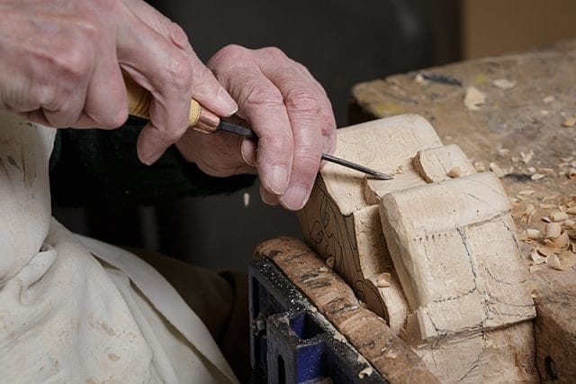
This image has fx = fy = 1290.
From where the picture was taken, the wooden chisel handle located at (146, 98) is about 71.3 centimetres away.
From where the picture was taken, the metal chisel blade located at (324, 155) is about 74.8 centimetres away.
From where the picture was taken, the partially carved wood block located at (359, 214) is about 71.4 centimetres away.
